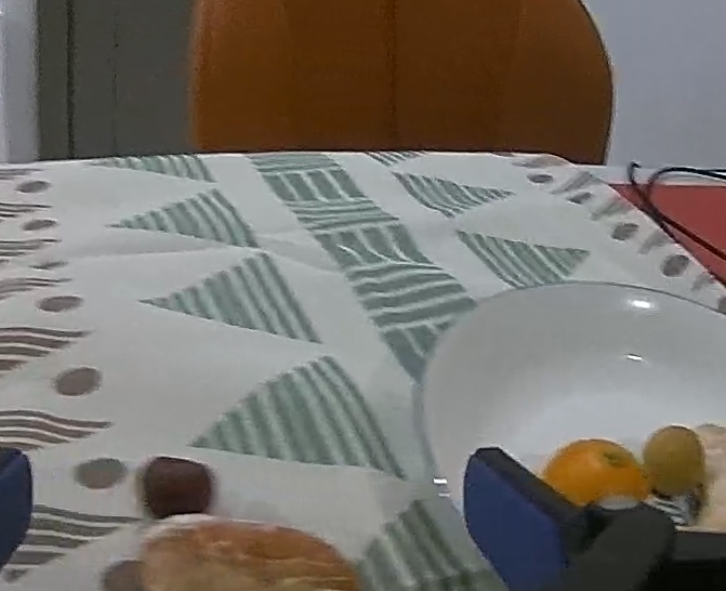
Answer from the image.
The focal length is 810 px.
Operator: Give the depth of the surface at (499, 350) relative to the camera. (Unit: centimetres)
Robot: Somewhere near 33 cm.
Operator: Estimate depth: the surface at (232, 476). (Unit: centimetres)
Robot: Maybe 28 cm.
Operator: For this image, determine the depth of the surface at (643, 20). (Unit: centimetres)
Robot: Depth: 119 cm.
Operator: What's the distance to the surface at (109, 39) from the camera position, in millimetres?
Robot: Maybe 1568 mm.
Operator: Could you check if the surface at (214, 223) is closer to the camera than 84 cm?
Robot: yes
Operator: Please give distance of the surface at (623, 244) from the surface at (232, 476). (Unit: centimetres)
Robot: Around 29 cm, point to point.
